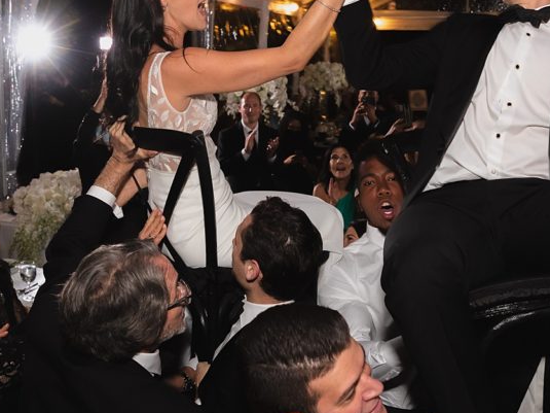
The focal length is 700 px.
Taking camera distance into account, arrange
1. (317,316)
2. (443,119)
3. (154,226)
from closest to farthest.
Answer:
(317,316), (443,119), (154,226)

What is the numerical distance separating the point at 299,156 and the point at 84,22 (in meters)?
2.85

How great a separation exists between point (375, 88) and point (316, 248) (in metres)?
0.67

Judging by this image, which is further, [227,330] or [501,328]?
[227,330]

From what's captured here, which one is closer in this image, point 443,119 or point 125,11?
point 443,119

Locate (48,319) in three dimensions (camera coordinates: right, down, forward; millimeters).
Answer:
(-663, 331, 2086)

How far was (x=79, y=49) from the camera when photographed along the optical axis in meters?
7.85

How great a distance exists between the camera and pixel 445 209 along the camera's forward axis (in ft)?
6.48

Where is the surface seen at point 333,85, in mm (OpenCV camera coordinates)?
(906, -1861, 10812)

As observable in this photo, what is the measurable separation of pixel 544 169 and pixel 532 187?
137mm

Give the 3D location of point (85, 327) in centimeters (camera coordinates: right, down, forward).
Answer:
(-50, 32, 187)

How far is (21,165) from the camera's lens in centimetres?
743

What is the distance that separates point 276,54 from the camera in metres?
2.20

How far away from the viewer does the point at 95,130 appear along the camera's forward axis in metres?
2.88

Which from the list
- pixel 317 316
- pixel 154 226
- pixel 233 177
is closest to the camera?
pixel 317 316

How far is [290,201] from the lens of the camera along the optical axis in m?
3.01

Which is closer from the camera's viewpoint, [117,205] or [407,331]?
[407,331]

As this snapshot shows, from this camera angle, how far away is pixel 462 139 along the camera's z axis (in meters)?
2.19

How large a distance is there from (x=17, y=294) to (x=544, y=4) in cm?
278

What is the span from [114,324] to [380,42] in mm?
1116

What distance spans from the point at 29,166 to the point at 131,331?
629cm

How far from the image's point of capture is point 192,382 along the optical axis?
2.81 meters

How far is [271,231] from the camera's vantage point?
243cm
